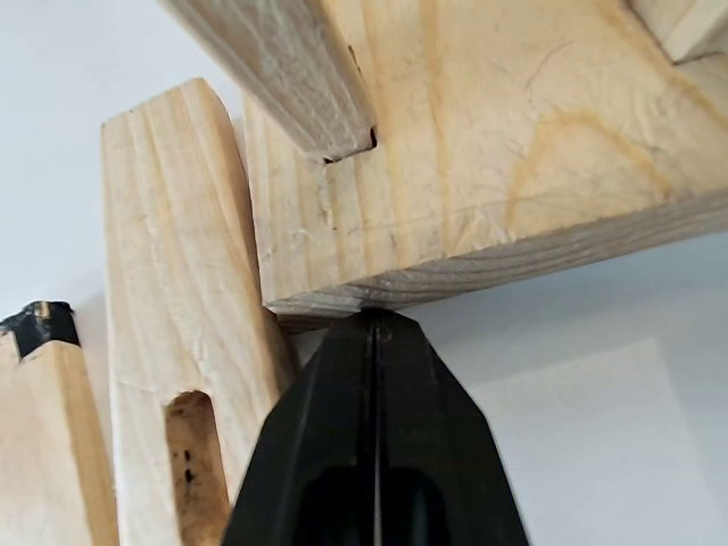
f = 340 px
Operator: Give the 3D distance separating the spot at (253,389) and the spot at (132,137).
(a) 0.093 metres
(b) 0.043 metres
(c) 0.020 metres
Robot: a
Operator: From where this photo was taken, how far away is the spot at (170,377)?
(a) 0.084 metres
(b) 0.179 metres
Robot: a
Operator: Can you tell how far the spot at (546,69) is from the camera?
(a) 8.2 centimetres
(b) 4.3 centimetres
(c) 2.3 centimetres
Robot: a
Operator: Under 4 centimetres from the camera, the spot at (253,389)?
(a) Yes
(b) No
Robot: b
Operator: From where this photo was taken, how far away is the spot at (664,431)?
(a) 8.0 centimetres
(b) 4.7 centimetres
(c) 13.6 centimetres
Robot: a
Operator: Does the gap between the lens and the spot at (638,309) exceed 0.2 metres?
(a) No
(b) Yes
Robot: a
